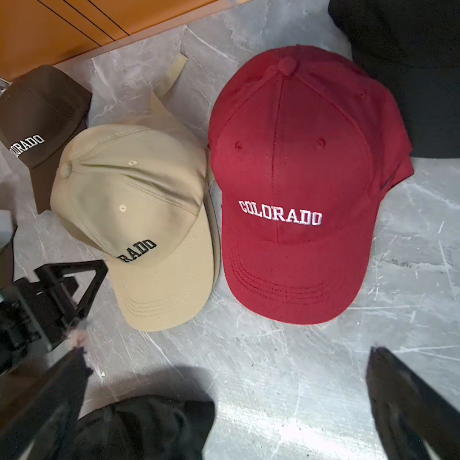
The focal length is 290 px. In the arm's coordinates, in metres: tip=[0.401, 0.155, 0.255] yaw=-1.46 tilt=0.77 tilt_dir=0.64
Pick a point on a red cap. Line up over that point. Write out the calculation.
Red cap: pixel (310, 145)
Where the gripper would land: (321, 294)
Error right in the picture ≈ 0.009 m, after correcting for the viewing angle (in raw pixels, the point is left of the landing spot)
Error up in the picture ≈ 0.115 m
Picture right, in the arm's axes = (cos(yaw), sin(yaw)) = (cos(-1.46), sin(-1.46)) = (0.111, -0.994)
Picture up, in the arm's axes = (-sin(yaw), cos(yaw)) = (0.994, 0.111)
Move = error right * picture right + error up * picture up = 0.009 * (0.111, -0.994) + 0.115 * (0.994, 0.111) = (0.115, 0.004) m
Target = tip + move = (0.401, 0.155) + (0.115, 0.004) = (0.516, 0.159) m
Distance to move = sqrt(0.115^2 + 0.004^2) = 0.115 m
Lined up before the move (within 0.02 m)? 0.115 >= 0.02, so no
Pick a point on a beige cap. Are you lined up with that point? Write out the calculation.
Beige cap: pixel (129, 190)
Where the gripper would land: (321, 294)
Error right in the picture ≈ -0.188 m
Error up in the picture ≈ 0.100 m
Picture right, in the arm's axes = (cos(yaw), sin(yaw)) = (cos(-1.46), sin(-1.46)) = (0.111, -0.994)
Picture up, in the arm's axes = (-sin(yaw), cos(yaw)) = (0.994, 0.111)
Move = error right * picture right + error up * picture up = -0.188 * (0.111, -0.994) + 0.100 * (0.994, 0.111) = (0.079, 0.198) m
Target = tip + move = (0.401, 0.155) + (0.079, 0.198) = (0.480, 0.353) m
Distance to move = sqrt(0.079^2 + 0.198^2) = 0.213 m
Lined up (within 0.02 m)? 0.213 >= 0.02, so no
